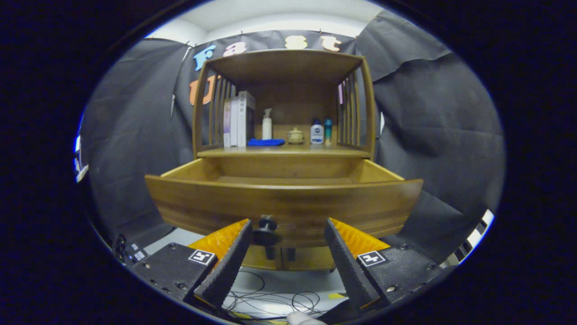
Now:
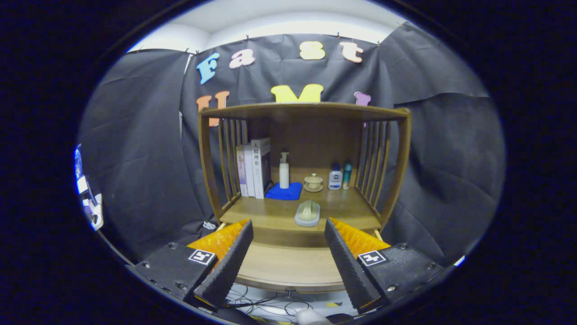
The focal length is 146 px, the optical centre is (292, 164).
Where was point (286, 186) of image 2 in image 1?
[268, 137]
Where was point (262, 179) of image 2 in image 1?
[245, 129]
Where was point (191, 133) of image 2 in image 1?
[181, 113]
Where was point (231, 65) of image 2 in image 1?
[224, 54]
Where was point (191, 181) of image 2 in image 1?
[177, 160]
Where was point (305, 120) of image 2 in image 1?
[287, 84]
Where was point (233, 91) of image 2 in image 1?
hidden
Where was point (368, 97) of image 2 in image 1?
hidden
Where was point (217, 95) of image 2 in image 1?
[210, 79]
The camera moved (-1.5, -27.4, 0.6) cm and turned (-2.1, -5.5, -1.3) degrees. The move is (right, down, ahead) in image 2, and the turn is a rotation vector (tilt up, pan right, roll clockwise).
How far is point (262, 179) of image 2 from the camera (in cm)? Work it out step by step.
Same point in image 1: (245, 129)
Lens distortion: too large to triangulate
Estimated depth ≈ 55.8 cm
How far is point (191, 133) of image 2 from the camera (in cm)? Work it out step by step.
Same point in image 1: (181, 113)
Lens distortion: too large to triangulate
Estimated depth ≈ 97.0 cm
